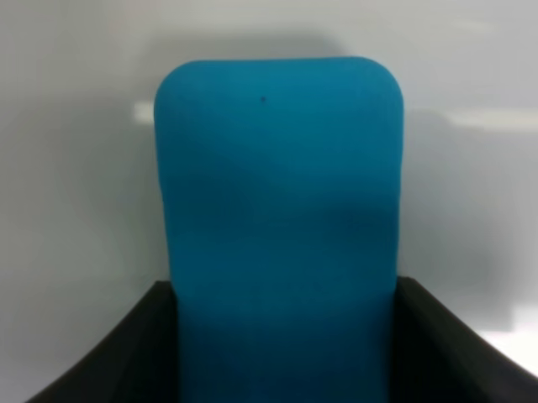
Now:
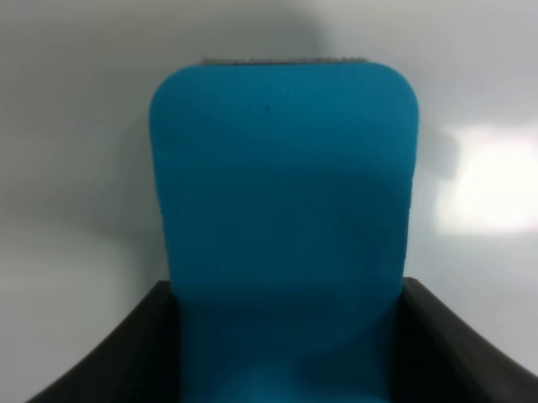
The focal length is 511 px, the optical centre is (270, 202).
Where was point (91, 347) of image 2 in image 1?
on the gripper
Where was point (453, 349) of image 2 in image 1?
on the gripper
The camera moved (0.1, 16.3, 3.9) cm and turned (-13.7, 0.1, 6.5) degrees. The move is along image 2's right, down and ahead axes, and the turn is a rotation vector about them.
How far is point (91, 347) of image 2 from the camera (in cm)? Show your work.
Same point in image 1: it moves with the camera, so can't triangulate
Estimated depth ≈ 9.1 cm
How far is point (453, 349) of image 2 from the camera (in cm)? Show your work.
Same point in image 1: it moves with the camera, so can't triangulate
Estimated depth ≈ 10.2 cm
